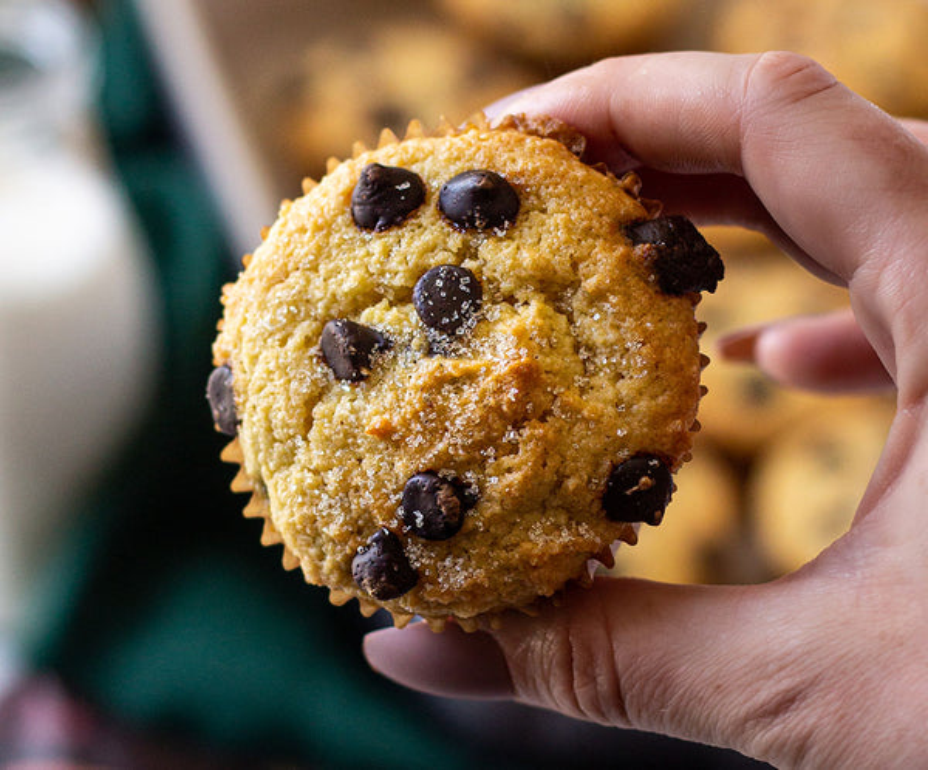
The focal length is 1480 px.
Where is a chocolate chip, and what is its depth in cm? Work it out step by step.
Position in the image: (678, 255)
Endpoints: (638, 223), (715, 286)
Size in the image = sqrt((715 - 638)^2 + (286 - 223)^2) = 99 px
Actual size: about 1.3 cm
Distance = focal length * actual size / size in the image = 1480 * 1.3 / 99 = 19.4 cm
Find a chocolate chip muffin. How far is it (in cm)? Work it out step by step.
Position in the image: (463, 370)
Endpoints: (286, 565), (634, 180)
Size in the image = sqrt((634 - 286)^2 + (565 - 180)^2) = 519 px
Actual size: about 6.9 cm
Distance = focal length * actual size / size in the image = 1480 * 6.9 / 519 = 19.7 cm
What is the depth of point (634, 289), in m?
0.195
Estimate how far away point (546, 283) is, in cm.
19.7
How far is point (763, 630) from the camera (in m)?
0.190
